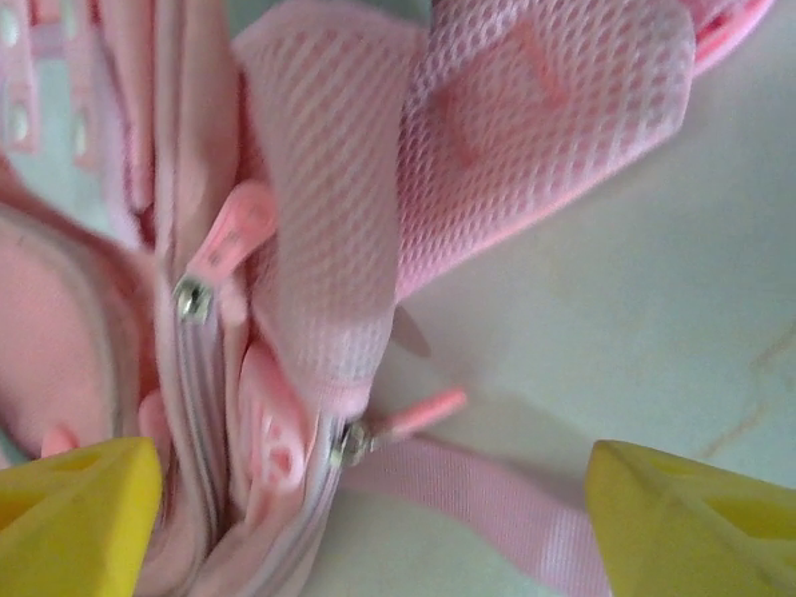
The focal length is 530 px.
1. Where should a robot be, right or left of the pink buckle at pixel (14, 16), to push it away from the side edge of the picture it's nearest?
left
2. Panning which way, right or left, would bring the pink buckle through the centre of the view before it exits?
left
